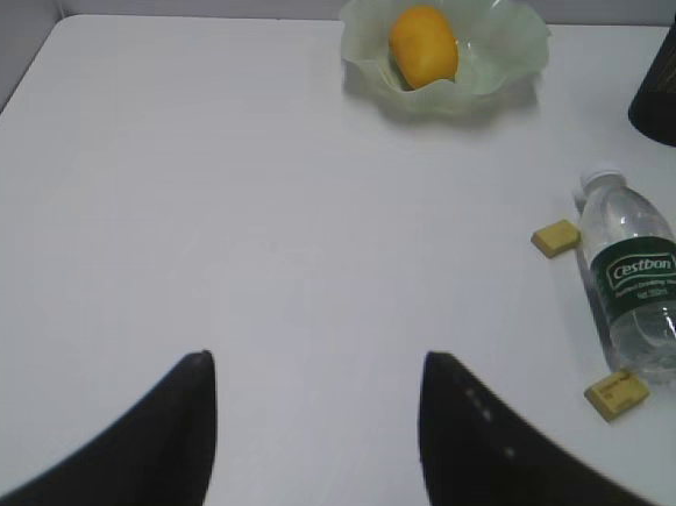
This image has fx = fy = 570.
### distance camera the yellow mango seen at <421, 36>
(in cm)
approx. 56.2 centimetres

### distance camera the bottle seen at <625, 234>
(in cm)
approx. 39.7 centimetres

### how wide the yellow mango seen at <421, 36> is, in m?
approx. 0.061 metres

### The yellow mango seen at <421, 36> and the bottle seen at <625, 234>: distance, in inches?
approx. 10.9 inches

